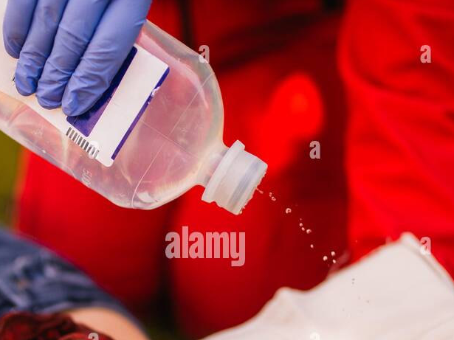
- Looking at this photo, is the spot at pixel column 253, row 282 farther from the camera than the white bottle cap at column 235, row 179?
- Yep.
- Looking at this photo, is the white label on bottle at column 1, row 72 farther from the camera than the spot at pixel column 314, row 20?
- Nope.
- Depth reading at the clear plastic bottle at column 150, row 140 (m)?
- 0.571 meters.
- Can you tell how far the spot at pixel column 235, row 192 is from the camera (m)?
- 0.531 meters.
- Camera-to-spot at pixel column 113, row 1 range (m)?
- 0.532 meters.
